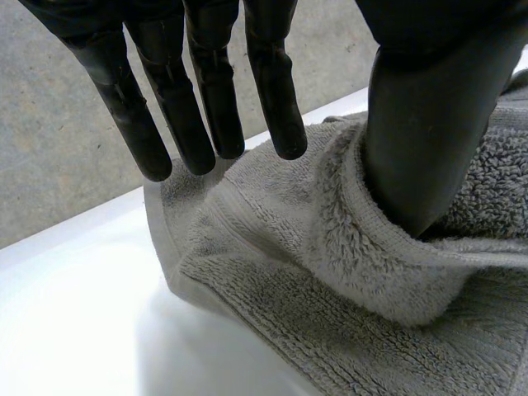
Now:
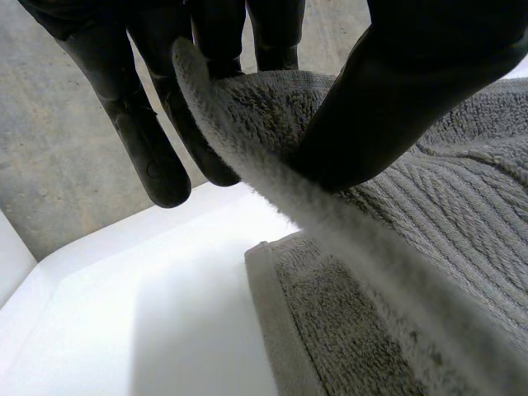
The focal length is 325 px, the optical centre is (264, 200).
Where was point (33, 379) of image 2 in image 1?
out of view
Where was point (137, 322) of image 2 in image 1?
out of view
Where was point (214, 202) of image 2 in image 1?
[73, 235]
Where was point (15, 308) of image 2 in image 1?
out of view
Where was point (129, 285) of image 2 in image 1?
out of view
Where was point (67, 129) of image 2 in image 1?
out of view
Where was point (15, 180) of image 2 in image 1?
out of view
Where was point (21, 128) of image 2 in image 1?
out of view
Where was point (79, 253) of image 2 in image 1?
out of view
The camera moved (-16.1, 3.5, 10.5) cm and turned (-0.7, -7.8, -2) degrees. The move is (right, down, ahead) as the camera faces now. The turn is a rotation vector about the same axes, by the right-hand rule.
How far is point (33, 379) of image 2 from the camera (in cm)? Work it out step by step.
In image 1: out of view, so can't triangulate
Depth by eye ≈ 21.2 cm
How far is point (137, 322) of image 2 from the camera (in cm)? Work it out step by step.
In image 1: out of view, so can't triangulate
Depth by eye ≈ 23.1 cm
